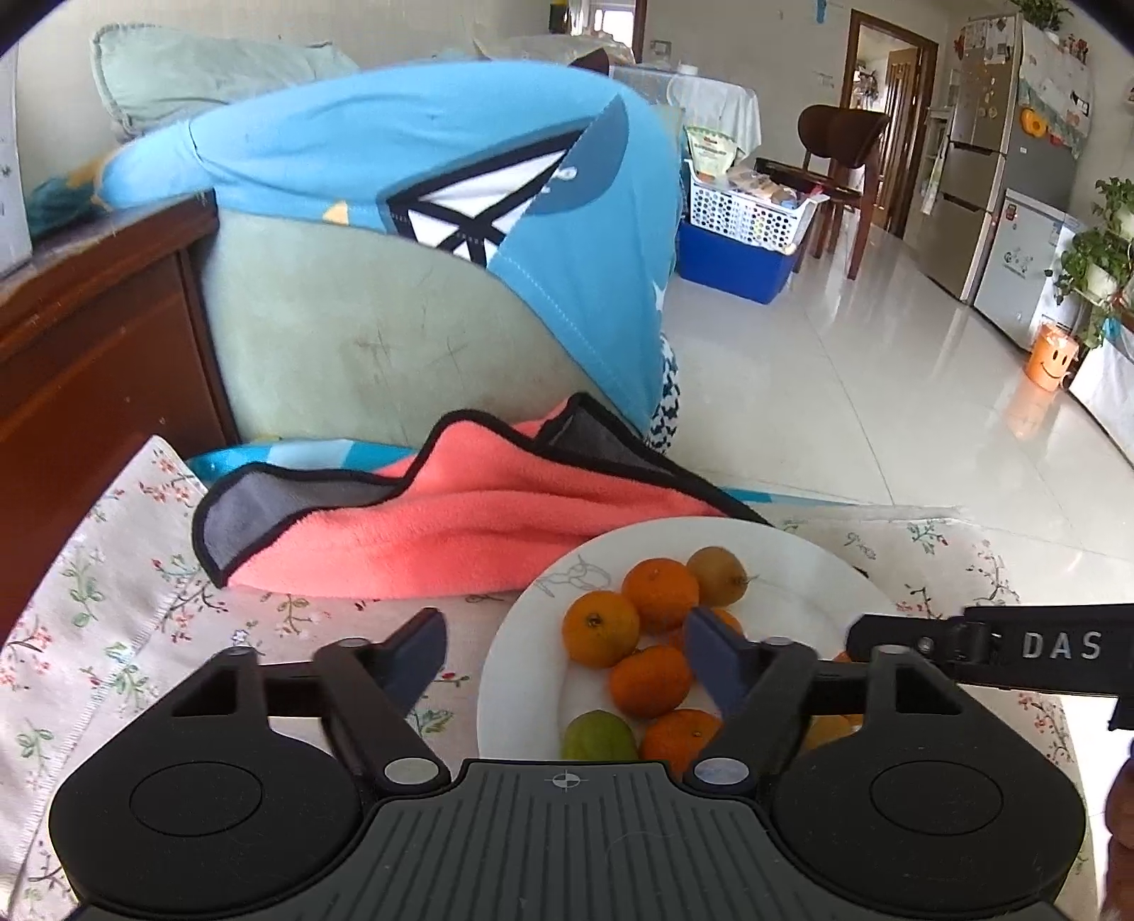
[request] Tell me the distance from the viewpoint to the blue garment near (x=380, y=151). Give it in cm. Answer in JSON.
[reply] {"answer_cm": 22.5}
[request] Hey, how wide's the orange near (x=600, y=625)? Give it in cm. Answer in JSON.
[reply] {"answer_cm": 3.1}
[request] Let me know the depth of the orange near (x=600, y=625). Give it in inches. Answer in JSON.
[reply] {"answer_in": 7.8}
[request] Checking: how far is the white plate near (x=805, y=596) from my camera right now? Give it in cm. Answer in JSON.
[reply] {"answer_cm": 23.8}
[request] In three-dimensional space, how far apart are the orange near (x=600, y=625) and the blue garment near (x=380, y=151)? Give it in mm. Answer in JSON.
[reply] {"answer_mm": 258}
